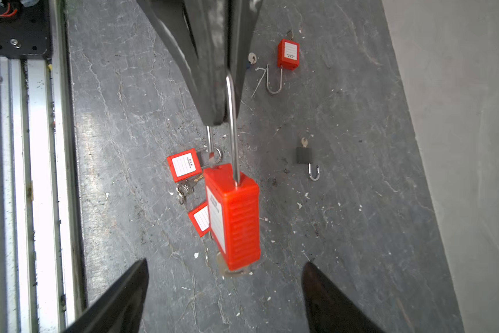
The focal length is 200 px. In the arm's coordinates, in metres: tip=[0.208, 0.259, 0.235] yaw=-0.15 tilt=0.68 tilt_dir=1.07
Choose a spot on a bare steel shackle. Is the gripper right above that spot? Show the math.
Bare steel shackle: pixel (232, 120)
Spot straight below the gripper: (184, 217)
Offset right in the picture ≈ -0.001 m
Offset up in the picture ≈ 0.066 m
Picture right, in the arm's axes = (cos(yaw), sin(yaw)) = (cos(-0.15), sin(-0.15)) = (0.989, -0.149)
Picture up, in the arm's axes = (-sin(yaw), cos(yaw)) = (0.149, 0.989)
Move = offset right × picture right + offset up × picture up = -0.001 × (0.989, -0.149) + 0.066 × (0.149, 0.989) = (0.009, 0.065) m
Goal = tip + move = (0.208, 0.259) + (0.009, 0.065) = (0.217, 0.324) m
Distance to move = √(0.009² + 0.065²) = 0.066 m
Lined up (within 0.02 m)? 0.066 ≥ 0.02, so no
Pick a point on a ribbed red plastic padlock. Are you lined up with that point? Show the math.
Ribbed red plastic padlock: pixel (236, 217)
Spot straight below the gripper: (184, 217)
Offset right in the picture ≈ 0.007 m
Offset up in the picture ≈ 0.023 m
Picture right, in the arm's axes = (cos(yaw), sin(yaw)) = (cos(-0.15), sin(-0.15)) = (0.989, -0.149)
Picture up, in the arm's axes = (-sin(yaw), cos(yaw)) = (0.149, 0.989)
Move = offset right × picture right + offset up × picture up = 0.007 × (0.989, -0.149) + 0.023 × (0.149, 0.989) = (0.010, 0.022) m
Goal = tip + move = (0.208, 0.259) + (0.010, 0.022) = (0.218, 0.281) m
Distance to move = √(0.010² + 0.022²) = 0.024 m
Lined up (within 0.02 m)? 0.024 ≥ 0.02, so no
